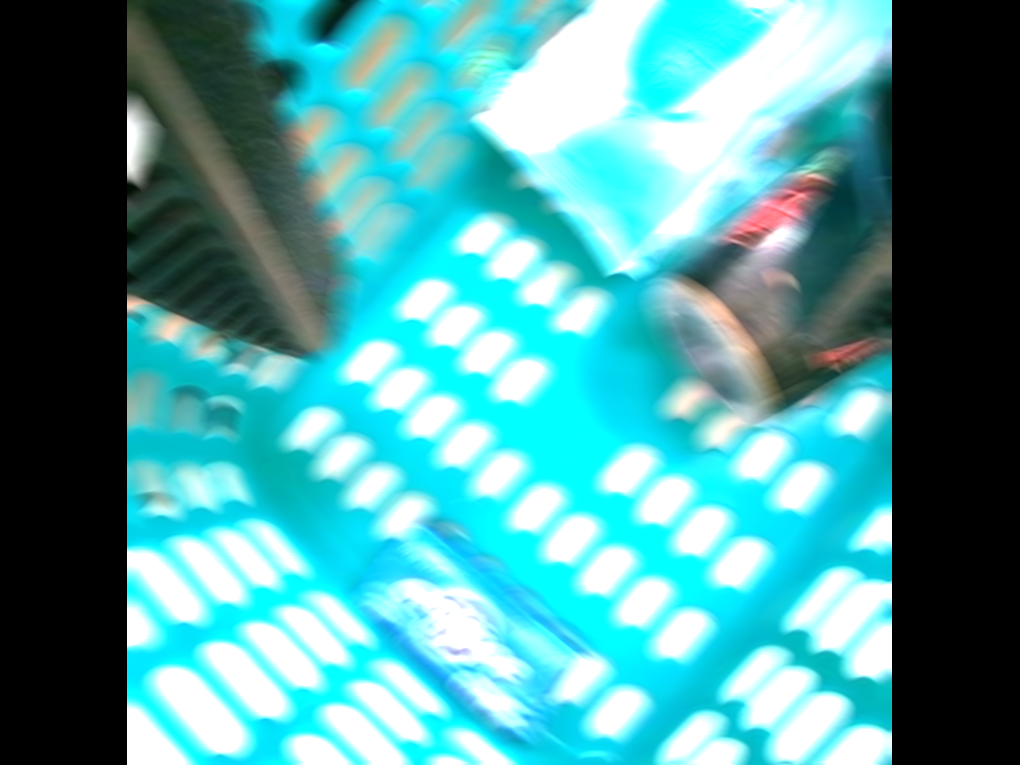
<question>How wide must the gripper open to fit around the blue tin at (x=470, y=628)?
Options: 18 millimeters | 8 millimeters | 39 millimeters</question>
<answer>39 millimeters</answer>
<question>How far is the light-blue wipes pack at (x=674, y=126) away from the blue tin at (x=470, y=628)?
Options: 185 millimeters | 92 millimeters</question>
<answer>185 millimeters</answer>
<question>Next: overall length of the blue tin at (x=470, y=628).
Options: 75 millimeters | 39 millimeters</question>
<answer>75 millimeters</answer>
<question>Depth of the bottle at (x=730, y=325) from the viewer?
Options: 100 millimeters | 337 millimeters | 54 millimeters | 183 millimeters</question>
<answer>183 millimeters</answer>
